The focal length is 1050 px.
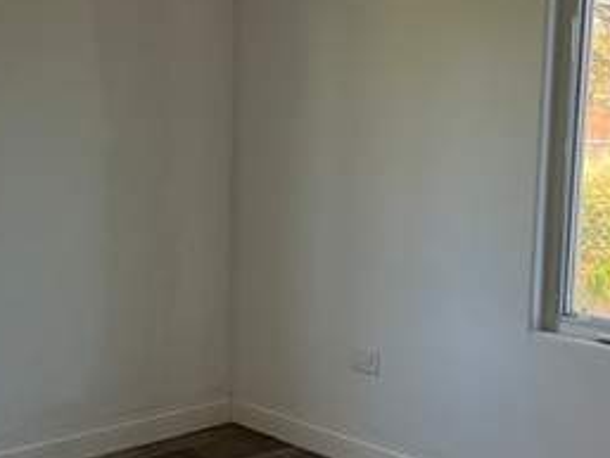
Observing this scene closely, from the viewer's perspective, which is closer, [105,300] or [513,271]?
[513,271]

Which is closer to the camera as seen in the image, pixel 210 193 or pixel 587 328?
pixel 587 328

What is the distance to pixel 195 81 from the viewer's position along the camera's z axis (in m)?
4.55

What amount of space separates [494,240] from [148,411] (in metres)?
1.76

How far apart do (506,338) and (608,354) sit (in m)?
0.41

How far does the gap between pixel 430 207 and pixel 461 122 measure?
1.17 feet

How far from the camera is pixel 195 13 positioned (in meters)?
4.52

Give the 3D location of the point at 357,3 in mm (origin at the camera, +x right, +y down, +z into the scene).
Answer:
(209, -893, 4164)

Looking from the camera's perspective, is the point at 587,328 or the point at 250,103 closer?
the point at 587,328

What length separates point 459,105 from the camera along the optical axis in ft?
12.5

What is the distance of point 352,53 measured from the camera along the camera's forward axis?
4.20 meters

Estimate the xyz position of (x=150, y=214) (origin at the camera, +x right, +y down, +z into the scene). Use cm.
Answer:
(-65, -6, 446)

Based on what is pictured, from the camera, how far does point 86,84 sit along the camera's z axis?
13.7 feet

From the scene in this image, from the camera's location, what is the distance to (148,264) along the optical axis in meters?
4.48

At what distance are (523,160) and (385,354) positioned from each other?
1.02 m

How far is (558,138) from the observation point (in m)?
3.61

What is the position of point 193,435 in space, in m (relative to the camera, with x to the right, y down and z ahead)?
(-0.50, 0.92, 4.68)

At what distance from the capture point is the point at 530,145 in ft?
11.8

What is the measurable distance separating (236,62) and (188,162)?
0.51 m

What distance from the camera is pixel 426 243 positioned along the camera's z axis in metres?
4.00

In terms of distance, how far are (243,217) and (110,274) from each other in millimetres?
691
